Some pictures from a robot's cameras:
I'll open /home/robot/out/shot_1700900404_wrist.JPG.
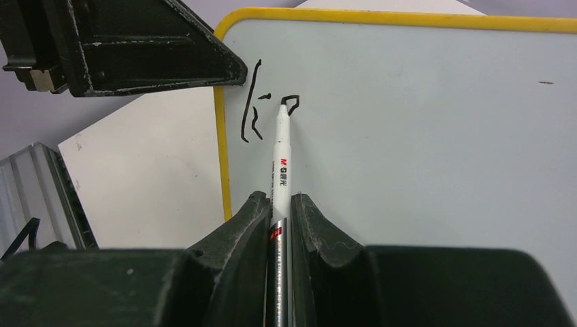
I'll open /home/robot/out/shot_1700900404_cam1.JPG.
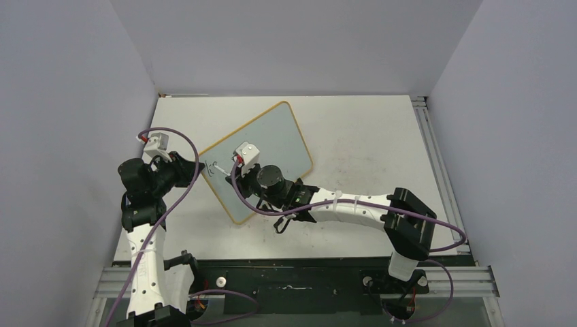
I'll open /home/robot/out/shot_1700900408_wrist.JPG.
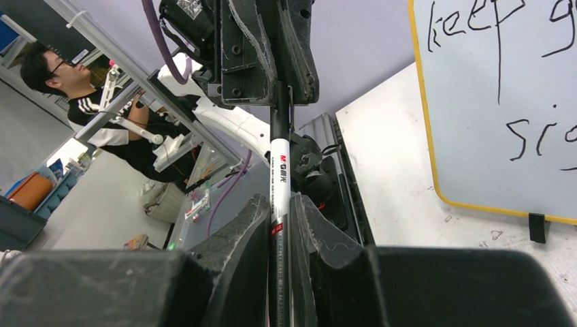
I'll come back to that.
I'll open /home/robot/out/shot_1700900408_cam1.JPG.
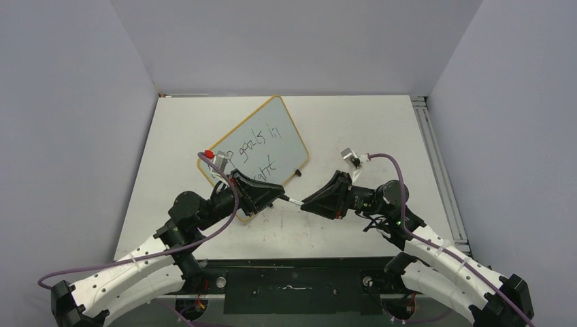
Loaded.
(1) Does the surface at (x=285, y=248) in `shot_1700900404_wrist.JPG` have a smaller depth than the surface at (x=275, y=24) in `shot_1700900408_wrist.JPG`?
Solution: Yes.
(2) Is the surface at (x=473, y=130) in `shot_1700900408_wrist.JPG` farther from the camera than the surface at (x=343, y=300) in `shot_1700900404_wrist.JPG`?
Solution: Yes.
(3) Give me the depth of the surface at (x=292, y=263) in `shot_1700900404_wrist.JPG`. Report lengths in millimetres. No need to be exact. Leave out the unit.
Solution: 118
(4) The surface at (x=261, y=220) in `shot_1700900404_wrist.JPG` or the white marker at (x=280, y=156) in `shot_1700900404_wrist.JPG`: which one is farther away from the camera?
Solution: white marker at (x=280, y=156) in `shot_1700900404_wrist.JPG`
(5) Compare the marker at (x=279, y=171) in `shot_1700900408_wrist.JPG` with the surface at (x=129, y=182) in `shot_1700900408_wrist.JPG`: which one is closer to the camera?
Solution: marker at (x=279, y=171) in `shot_1700900408_wrist.JPG`
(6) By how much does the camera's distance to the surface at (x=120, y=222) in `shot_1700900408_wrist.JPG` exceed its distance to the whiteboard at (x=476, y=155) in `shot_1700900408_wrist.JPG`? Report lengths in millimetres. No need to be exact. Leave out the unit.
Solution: 2330
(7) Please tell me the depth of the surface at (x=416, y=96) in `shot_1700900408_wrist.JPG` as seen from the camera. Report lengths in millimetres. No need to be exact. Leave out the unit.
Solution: 608
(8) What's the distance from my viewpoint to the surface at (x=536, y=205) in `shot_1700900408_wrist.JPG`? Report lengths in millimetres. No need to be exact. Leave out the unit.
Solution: 313
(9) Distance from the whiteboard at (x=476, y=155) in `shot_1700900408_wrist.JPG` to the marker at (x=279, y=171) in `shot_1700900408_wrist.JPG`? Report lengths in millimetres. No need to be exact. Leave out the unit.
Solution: 298
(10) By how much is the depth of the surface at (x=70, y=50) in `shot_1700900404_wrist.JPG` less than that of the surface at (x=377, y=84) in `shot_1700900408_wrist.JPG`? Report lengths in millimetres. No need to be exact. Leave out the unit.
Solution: 624
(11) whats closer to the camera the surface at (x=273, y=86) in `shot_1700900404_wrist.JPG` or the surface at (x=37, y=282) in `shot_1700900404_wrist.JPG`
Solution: surface at (x=37, y=282) in `shot_1700900404_wrist.JPG`
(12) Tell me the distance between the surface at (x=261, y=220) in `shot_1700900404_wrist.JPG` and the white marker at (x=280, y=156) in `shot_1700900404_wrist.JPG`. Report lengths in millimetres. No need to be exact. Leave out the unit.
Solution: 49
